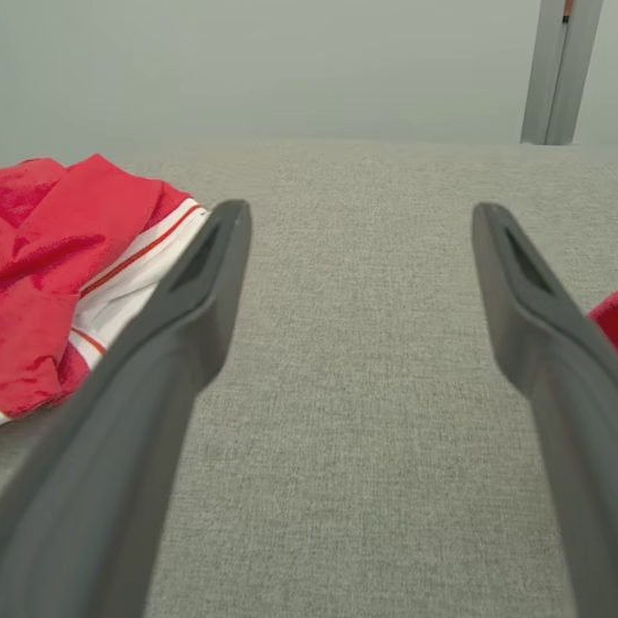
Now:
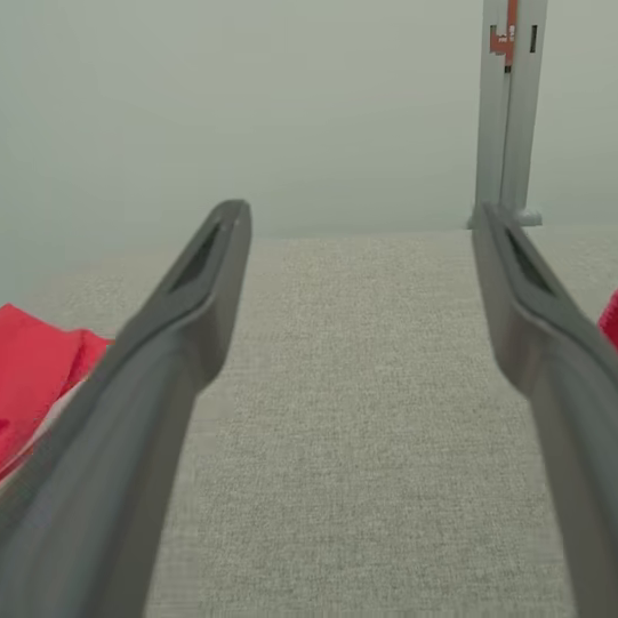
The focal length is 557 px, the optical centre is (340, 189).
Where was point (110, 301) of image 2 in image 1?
[179, 172]
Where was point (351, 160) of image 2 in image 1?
[404, 81]
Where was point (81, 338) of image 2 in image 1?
[161, 187]
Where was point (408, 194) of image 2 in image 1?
[457, 120]
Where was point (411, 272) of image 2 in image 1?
[460, 170]
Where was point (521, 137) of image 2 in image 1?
[577, 71]
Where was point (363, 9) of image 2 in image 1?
out of view
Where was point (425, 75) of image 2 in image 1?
[486, 0]
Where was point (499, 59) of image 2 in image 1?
out of view
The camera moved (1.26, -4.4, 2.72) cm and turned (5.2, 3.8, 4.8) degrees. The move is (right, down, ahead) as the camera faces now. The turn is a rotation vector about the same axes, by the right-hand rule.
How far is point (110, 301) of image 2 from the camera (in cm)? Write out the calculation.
Match in image 1: (179, 172)
Lens distortion: small
With the camera's turn undone = (179, 172) rotated by (-5.2, -3.8, -4.8) degrees = (139, 238)
Shift in y = 238 - 301 = -63 px
Pixels from centre = 238 - 189 = 49 px
Depth = (focal length * move down - pixels from centre * move ahead) / shift = (557 * (-4.4) - 49 * 2.72) / (-63) = (-2450.8 - 133.28) / (-63) = -2584.08 / (-63) = 41.0 cm
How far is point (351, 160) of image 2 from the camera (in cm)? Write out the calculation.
Match in image 1: (404, 81)
Lens distortion: small
With the camera's turn undone = (404, 81) rotated by (-5.2, -3.8, -4.8) degrees = (359, 130)
Shift in y = 130 - 160 = -30 px
Pixels from centre = 130 - 189 = -59 px
Depth = (focal length * move down - pixels from centre * move ahead) / shift = (557 * (-4.4) - (-59) * 2.72) / (-30) = (-2450.8 - (-160.48)) / (-30) = -2290.32 / (-30) = 76.3 cm
